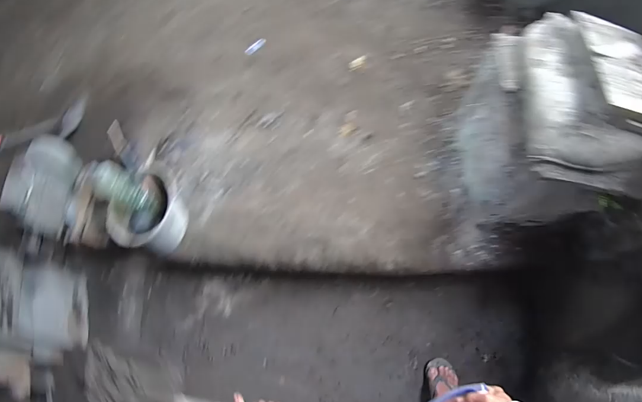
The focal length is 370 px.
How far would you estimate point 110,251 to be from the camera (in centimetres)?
124.4

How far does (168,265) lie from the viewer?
140.0cm

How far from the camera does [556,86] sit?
812 mm

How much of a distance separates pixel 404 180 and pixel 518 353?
783 millimetres

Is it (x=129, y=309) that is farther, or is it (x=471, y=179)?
(x=129, y=309)

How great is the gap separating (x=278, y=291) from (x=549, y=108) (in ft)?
3.638

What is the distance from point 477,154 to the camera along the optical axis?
1149mm

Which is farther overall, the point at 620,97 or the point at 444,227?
the point at 444,227

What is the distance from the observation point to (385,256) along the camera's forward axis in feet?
3.845

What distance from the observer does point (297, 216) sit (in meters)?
1.239

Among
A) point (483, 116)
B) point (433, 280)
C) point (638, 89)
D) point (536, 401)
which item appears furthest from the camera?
point (433, 280)

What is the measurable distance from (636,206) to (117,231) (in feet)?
5.244

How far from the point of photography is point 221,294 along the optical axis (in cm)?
139.3

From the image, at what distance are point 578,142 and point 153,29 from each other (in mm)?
1958

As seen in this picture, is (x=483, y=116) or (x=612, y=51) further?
(x=483, y=116)

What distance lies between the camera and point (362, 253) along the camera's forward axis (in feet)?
3.843

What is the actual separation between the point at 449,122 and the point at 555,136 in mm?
526

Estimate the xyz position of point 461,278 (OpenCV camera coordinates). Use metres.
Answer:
(0.517, 0.300, 1.278)

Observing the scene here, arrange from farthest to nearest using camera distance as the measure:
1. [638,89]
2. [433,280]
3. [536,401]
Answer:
[433,280] → [536,401] → [638,89]

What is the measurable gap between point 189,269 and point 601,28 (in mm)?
1725

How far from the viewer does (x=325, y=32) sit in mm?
1609

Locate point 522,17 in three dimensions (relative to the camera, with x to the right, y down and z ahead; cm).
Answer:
(86.5, -82.9, 129.5)

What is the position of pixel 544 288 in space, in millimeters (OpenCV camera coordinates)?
(781, 333, 1106)
